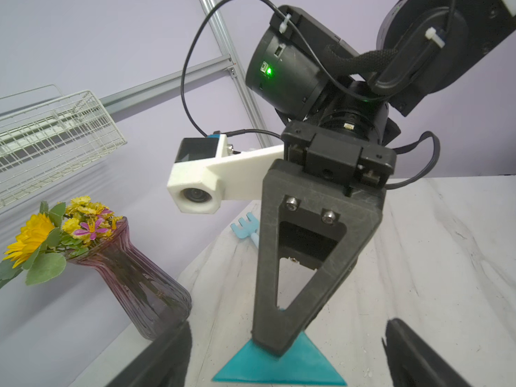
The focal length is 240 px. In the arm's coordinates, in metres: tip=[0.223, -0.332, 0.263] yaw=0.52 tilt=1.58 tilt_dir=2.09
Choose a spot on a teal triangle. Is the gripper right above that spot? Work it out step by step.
Teal triangle: at (287, 369)
Where the gripper would land: (305, 360)
Offset right in the image ≈ -0.008 m
Offset up in the image ≈ -0.001 m
Image right, in the arm's axes = (cos(yaw), sin(yaw)) = (cos(0.52), sin(0.52)) = (0.868, 0.497)
Image up, in the arm's axes = (-sin(yaw), cos(yaw)) = (-0.497, 0.868)
Move = offset right × image right + offset up × image up = -0.008 × (0.868, 0.497) + (-0.001) × (-0.497, 0.868) = (-0.006, -0.005) m
Target = tip + move = (0.223, -0.332) + (-0.006, -0.005) = (0.217, -0.337) m
Distance to move = √((-0.006)² + (-0.005)²) = 0.008 m
Lined up (within 0.02 m)? 0.008 < 0.02, so yes
